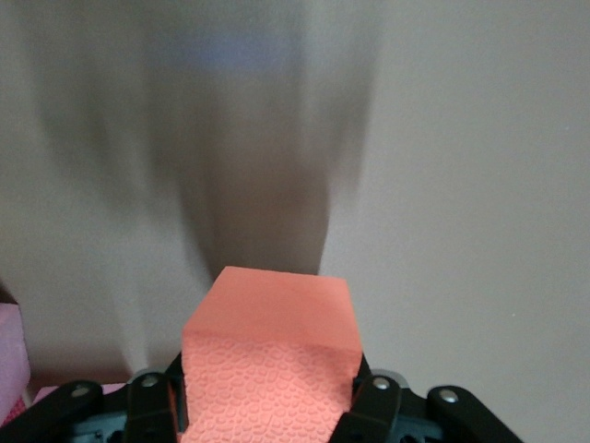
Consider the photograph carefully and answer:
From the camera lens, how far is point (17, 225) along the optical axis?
0.572 feet

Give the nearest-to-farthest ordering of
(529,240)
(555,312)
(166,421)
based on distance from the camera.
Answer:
(166,421) → (529,240) → (555,312)

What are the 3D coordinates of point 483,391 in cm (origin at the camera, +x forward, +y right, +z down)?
(28.4, 14.9, 13.3)

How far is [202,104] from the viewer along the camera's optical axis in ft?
0.523

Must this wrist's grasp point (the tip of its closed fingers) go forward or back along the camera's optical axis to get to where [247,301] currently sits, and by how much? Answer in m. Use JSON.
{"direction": "back", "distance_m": 0.026}

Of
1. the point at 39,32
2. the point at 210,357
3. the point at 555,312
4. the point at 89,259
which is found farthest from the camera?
the point at 555,312

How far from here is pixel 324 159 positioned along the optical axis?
7.02 inches

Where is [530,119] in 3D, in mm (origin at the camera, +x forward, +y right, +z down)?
(182, 119, -54)

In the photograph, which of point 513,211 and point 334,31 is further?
point 513,211

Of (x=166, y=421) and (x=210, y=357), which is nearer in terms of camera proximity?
(x=166, y=421)

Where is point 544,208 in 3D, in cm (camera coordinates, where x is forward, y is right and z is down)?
(20.8, 14.5, -1.0)

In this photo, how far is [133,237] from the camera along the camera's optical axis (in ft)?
0.607

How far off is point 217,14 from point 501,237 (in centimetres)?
19.4

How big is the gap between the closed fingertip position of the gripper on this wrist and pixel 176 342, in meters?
0.087

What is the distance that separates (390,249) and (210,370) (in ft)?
0.419

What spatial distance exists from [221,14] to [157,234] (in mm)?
108

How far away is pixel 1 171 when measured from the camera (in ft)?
0.530

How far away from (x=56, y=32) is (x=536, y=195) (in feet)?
0.813

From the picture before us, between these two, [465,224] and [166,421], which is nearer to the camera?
[166,421]

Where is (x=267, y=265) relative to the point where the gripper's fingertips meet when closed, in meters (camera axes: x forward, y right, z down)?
(0.039, -0.007, -0.040)

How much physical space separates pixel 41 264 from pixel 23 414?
0.370 feet

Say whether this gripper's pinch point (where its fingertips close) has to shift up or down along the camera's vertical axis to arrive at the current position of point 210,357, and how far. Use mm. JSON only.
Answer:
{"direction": "up", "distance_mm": 19}

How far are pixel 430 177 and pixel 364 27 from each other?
0.082m

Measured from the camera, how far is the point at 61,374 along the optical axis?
222mm

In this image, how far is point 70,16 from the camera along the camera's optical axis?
0.455 feet

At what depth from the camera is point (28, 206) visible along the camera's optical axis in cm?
17.1

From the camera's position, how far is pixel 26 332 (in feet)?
0.669
